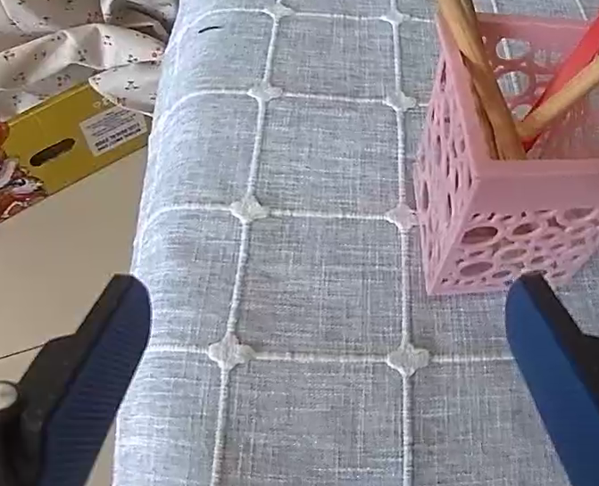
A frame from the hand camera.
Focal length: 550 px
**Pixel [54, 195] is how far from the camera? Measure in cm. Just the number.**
62.2

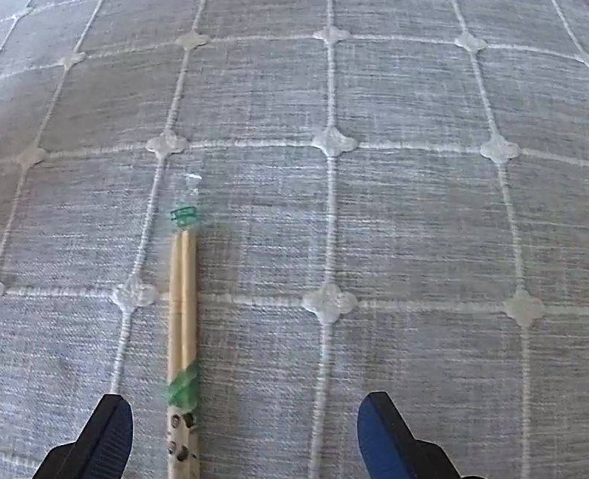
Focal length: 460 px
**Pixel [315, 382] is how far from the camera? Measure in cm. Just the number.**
14.4

